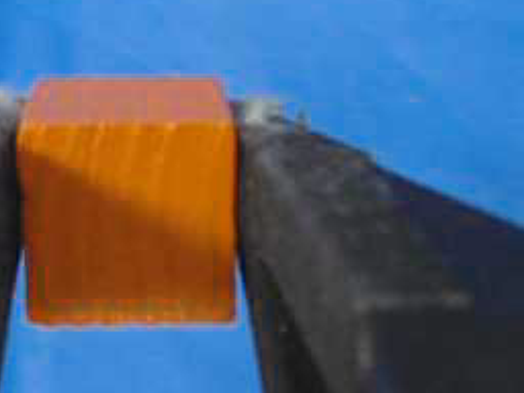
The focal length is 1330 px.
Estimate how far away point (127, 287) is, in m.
0.15
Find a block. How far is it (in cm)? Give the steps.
Pixel: (127, 197)
Edge pixels: (127, 78), (127, 324)
Size in the image = 324 − 78 = 246 px
Actual size ≈ 2.9 cm
Distance from the camera = focal length × actual size / size in the image = 1330 × 2.9 / 246 = 15.7 cm
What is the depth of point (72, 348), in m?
0.37
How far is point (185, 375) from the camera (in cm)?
36.8
